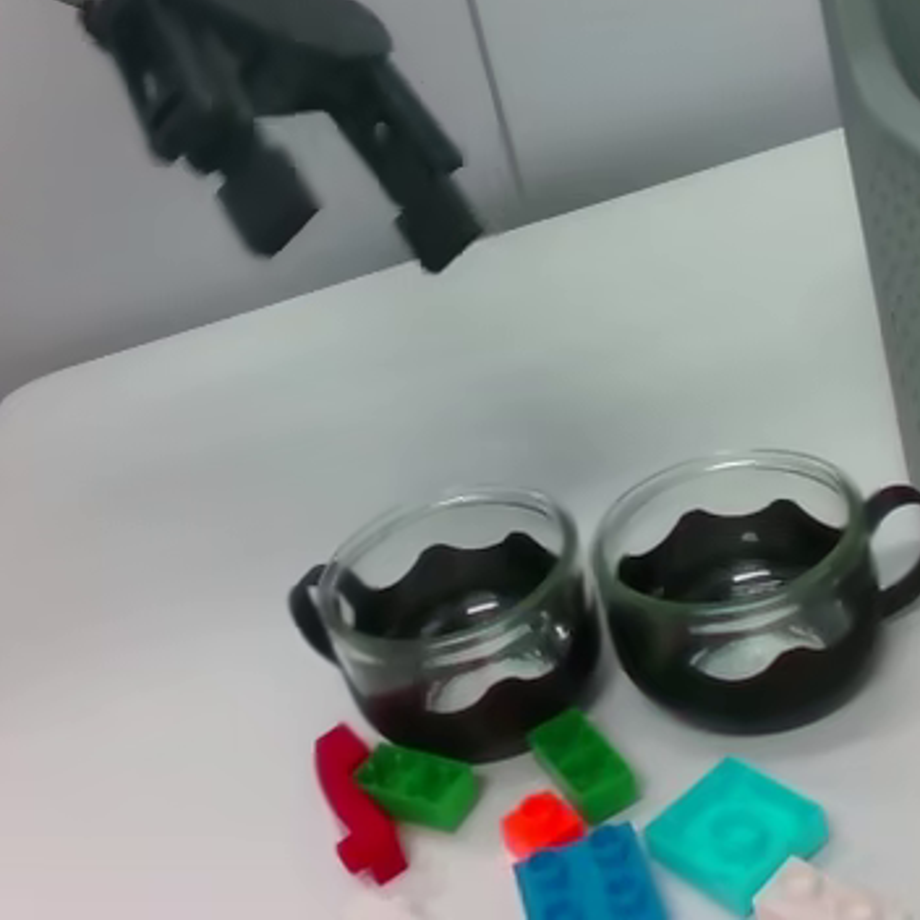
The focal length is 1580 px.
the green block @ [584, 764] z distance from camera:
41.6 cm
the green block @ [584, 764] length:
3.1 cm
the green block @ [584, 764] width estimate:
1.6 cm
